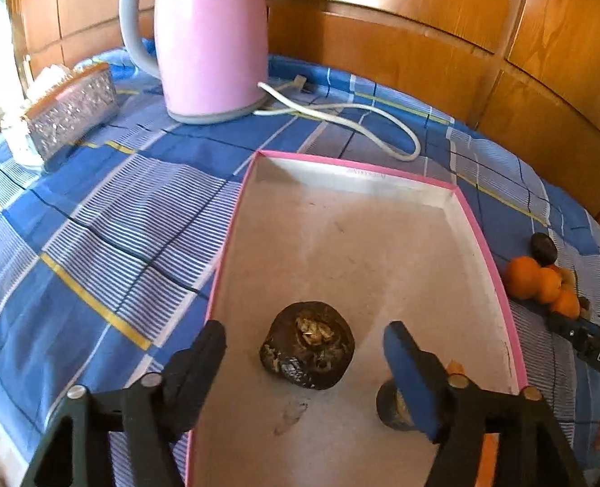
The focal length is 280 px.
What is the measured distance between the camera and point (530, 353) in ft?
0.528

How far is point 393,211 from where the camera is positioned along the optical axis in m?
0.230

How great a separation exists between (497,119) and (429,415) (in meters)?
0.484

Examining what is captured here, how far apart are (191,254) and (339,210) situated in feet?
0.396

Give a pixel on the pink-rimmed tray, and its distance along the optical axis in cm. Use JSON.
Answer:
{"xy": [481, 242], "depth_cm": 19.0}

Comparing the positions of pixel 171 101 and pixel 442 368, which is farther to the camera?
pixel 171 101

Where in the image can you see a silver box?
(71,109)

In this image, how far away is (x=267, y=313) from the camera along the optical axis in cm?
16.2

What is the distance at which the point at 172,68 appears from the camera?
25.5 centimetres

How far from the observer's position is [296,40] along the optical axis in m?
0.376

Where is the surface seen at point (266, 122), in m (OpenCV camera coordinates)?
(-0.041, -0.149, 0.317)

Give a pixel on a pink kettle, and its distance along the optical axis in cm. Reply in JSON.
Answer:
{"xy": [210, 25], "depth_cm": 22.0}

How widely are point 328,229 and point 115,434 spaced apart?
0.202m

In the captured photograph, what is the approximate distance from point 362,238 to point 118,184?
23.8cm

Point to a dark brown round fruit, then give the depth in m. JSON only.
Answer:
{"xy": [308, 344], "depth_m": 0.128}

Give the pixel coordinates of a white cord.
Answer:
(353, 123)

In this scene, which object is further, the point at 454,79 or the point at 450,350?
the point at 454,79

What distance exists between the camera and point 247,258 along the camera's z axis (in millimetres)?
179

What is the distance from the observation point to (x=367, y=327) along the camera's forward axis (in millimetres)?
163

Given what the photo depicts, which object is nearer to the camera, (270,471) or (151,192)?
(270,471)

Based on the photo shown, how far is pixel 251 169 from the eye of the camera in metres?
0.206

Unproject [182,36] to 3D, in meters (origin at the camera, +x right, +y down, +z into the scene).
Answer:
(-0.130, -0.231, 0.224)
